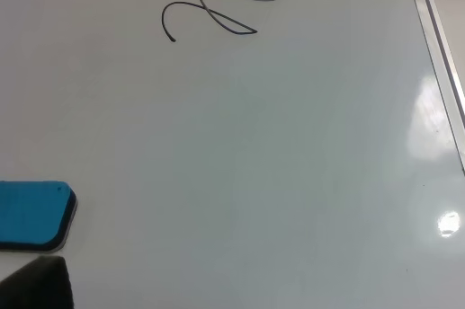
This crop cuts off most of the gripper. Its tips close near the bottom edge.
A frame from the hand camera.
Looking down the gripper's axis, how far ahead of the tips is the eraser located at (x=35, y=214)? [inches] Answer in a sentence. Only counting the approach direction, the eraser located at (x=35, y=214) is forward of the fingertip plane by 10.9 in.
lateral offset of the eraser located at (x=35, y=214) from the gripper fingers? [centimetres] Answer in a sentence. The horizontal offset in the image from the tool tip to the eraser located at (x=35, y=214) is 18.5 cm left.
